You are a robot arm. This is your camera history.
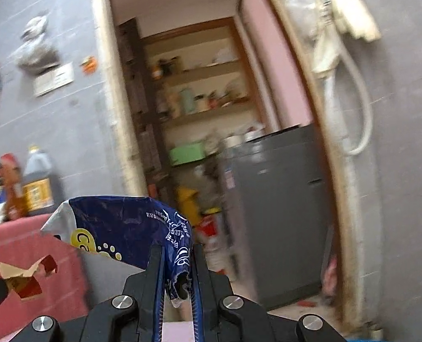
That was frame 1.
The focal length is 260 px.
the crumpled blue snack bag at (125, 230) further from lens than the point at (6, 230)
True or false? false
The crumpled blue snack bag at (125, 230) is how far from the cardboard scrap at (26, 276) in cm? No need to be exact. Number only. 10
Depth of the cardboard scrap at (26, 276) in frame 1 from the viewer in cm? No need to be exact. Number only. 15
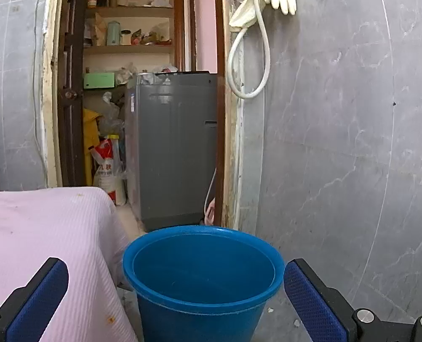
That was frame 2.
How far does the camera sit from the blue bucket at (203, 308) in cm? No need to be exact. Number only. 28
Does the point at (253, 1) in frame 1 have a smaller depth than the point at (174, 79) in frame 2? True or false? false
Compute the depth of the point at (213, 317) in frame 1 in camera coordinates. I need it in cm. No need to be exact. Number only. 7
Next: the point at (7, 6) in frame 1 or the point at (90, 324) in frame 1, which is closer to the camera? point at (90, 324) in frame 1
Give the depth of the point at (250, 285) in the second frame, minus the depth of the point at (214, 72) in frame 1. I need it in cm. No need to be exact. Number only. -166
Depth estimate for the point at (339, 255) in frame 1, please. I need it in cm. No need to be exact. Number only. 88
